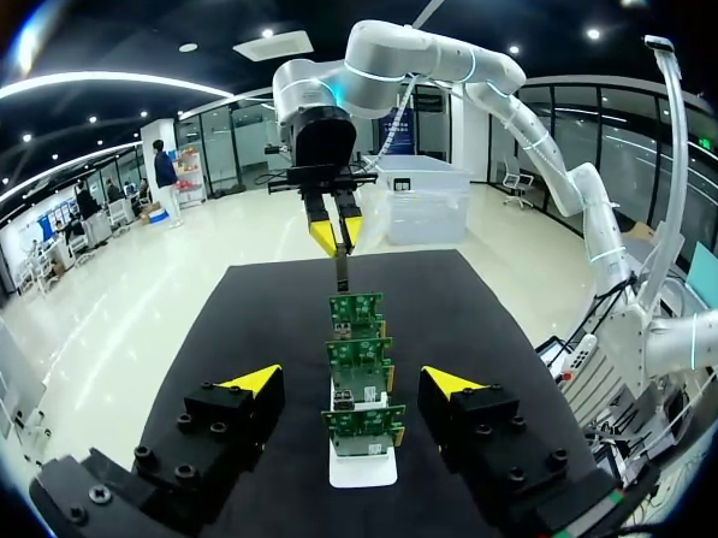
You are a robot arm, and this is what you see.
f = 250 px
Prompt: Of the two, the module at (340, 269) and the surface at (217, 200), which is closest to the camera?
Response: The module at (340, 269), it seems.

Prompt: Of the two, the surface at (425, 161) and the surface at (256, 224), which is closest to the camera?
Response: The surface at (425, 161), it seems.

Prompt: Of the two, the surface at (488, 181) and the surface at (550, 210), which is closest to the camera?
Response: The surface at (550, 210), it seems.

